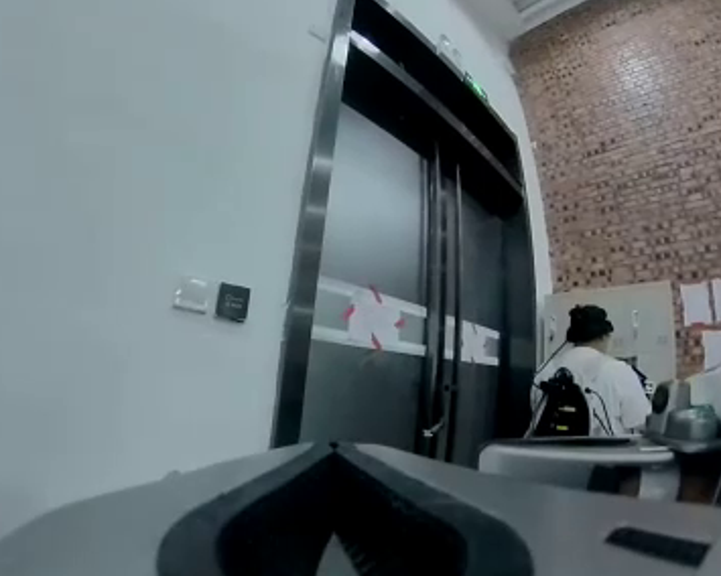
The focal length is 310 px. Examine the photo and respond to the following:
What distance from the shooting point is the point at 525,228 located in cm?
237.2

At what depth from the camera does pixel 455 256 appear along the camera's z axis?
1791 millimetres

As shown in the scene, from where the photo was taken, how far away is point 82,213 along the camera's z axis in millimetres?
535

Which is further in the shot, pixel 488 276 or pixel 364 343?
pixel 488 276

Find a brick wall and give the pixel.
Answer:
(671,132)

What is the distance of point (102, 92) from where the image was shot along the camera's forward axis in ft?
1.86

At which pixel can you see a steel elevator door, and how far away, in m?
[415, 321], 1.545 m

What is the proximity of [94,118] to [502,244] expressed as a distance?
261.5 cm

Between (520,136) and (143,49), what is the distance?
322.4cm

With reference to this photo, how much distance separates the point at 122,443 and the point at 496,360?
2.19 meters

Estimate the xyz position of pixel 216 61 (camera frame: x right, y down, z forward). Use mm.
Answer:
(-445, -739, 801)

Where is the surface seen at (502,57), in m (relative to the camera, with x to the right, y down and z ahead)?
(1.792, -2.844, 3.174)

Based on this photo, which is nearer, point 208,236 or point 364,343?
point 208,236

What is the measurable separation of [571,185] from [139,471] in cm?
366.9

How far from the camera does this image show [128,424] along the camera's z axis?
0.55m

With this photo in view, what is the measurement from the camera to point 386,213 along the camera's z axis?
1499 millimetres

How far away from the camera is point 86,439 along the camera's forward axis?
473mm

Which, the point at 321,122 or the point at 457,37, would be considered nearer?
the point at 321,122

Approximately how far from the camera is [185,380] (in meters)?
0.66
